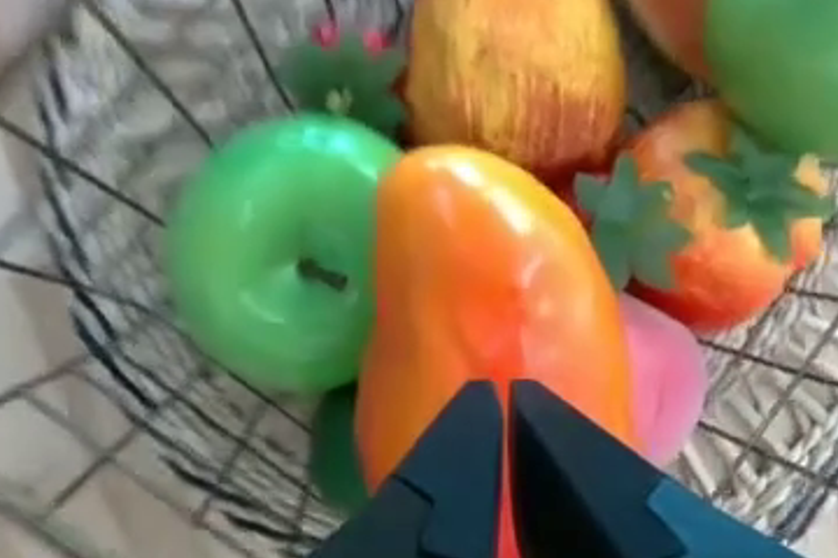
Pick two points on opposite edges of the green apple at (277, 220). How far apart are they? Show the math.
Actual span ≈ 7.1 cm
Opposite edges: (251, 380), (295, 117)
Apparent span = √((295 - 251)² + (380 - 117)²) = 267 px
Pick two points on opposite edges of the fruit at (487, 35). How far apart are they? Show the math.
Actual span ≈ 6.1 cm
Opposite edges: (413, 15), (622, 73)
Apparent span = √((622 - 413)² + (73 - 15)²) = 217 px
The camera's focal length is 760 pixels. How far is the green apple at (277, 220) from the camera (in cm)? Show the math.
Depth = focal length × actual span / apparent span = 760 × 7.1 / 267 = 20.2 cm
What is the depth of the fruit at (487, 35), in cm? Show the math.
Depth = focal length × actual span / apparent span = 760 × 6.1 / 217 = 21.4 cm
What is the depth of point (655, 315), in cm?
22.1
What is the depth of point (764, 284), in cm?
22.4
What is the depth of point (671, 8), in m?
0.24
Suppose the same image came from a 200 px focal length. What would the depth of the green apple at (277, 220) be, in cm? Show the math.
Depth = focal length × actual span / apparent span = 200 × 7.1 / 267 = 5.3 cm
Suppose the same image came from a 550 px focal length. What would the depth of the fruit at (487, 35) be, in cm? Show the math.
Depth = focal length × actual span / apparent span = 550 × 6.1 / 217 = 15.5 cm
